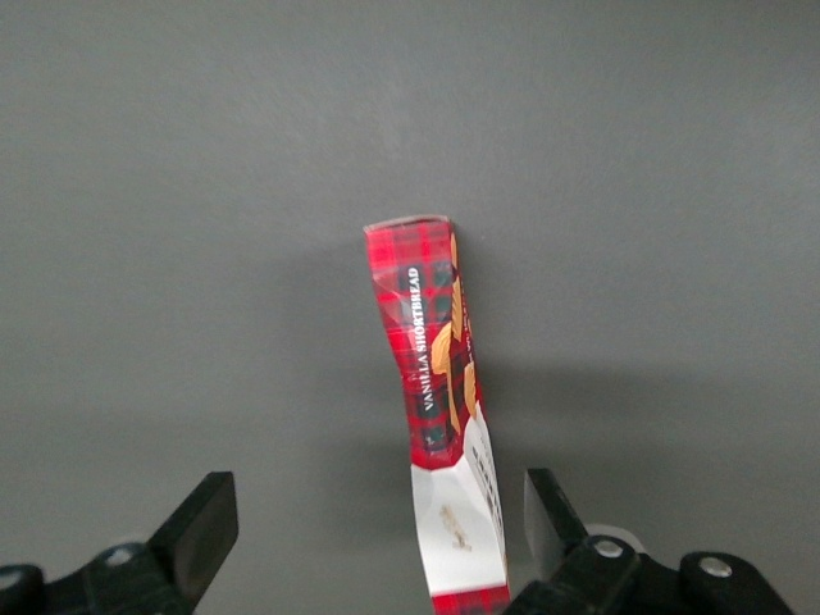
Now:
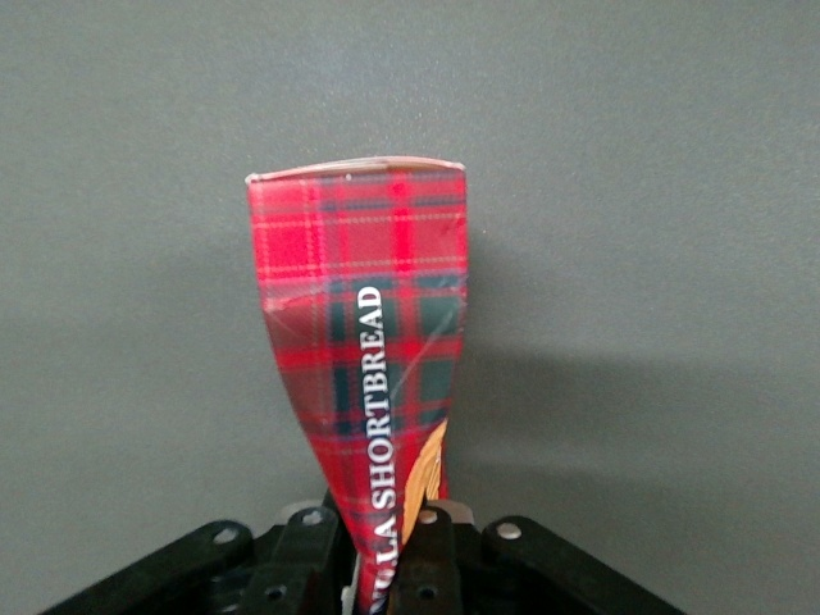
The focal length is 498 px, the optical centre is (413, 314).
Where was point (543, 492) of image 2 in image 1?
[523, 392]
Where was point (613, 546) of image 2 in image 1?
[566, 424]
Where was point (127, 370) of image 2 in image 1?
[270, 325]
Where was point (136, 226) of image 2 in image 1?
[275, 238]
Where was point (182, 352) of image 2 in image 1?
[303, 314]
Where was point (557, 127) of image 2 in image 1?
[526, 174]
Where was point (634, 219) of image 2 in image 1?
[573, 227]
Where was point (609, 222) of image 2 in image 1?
[558, 229]
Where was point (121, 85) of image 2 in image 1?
[266, 155]
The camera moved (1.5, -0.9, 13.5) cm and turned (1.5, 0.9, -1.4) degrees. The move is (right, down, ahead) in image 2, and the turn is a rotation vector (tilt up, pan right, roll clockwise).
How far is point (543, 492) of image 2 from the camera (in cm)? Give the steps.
In image 1: (523, 392)
Lens distortion: small
With the camera's turn undone = (523, 392) rotated by (-1.5, -0.9, 1.4) degrees = (513, 408)
Shift in y = 408 - 492 = -84 px
Pixels from centre = 408 - 314 = 94 px
Depth = (focal length * move down - pixels from centre * move ahead) / shift = (498 * (-0.9) - 94 * 13.5) / (-84) = (-448.2 - 1269) / (-84) = -1717.2 / (-84) = 20.4 cm
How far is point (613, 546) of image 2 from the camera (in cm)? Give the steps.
In image 1: (566, 424)
Lens distortion: small
With the camera's turn undone = (566, 424) rotated by (-1.5, -0.9, 1.4) degrees = (556, 441)
Shift in y = 441 - 546 = -105 px
Pixels from centre = 441 - 314 = 127 px
Depth = (focal length * move down - pixels from centre * move ahead) / shift = (498 * (-0.9) - 127 * 13.5) / (-105) = (-448.2 - 1714.5) / (-105) = -2162.7 / (-105) = 20.6 cm
